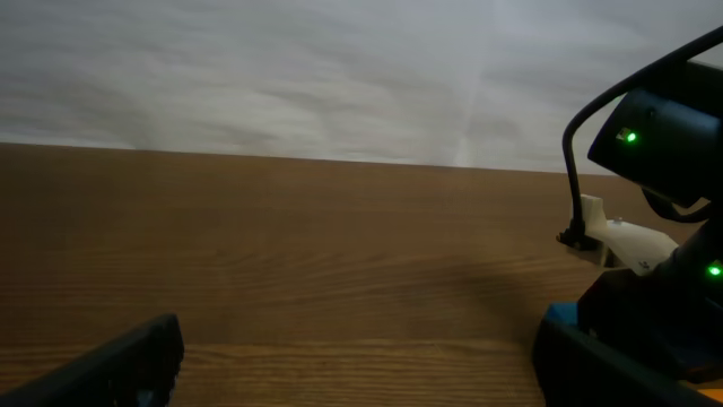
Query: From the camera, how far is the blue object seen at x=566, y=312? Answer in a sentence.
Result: Looking through the camera, the blue object seen at x=566, y=312 is about 32.7 centimetres away.
